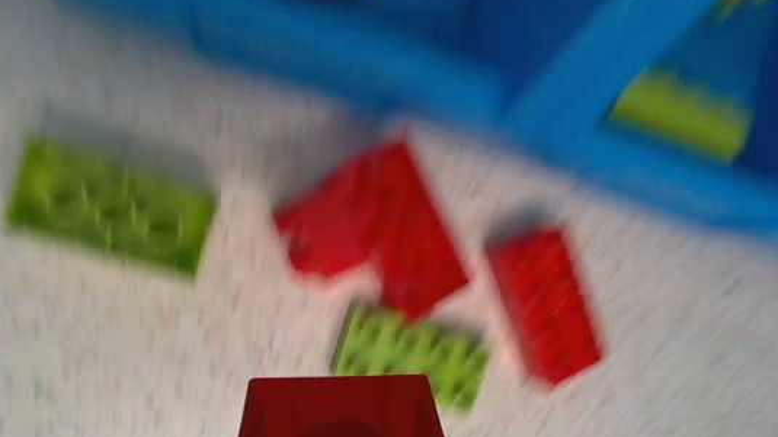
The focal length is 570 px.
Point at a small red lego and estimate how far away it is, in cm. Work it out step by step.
Location: (532, 267)
Edges: (522, 237), (568, 376)
Size in the image = √((568 - 522)² + (376 - 237)²) = 146 px
True size ≈ 6.3 cm
Distance = focal length × true size / size in the image = 570 × 6.3 / 146 = 24.6 cm
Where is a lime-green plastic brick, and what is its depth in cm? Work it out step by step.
Location: (80, 196)
Edges: (17, 179), (206, 231)
Size in the image = √((206 - 17)² + (231 - 179)²) = 196 px
True size ≈ 6.1 cm
Distance = focal length × true size / size in the image = 570 × 6.1 / 196 = 17.7 cm
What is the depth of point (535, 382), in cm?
25.1
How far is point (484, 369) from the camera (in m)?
0.238
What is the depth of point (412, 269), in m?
0.214
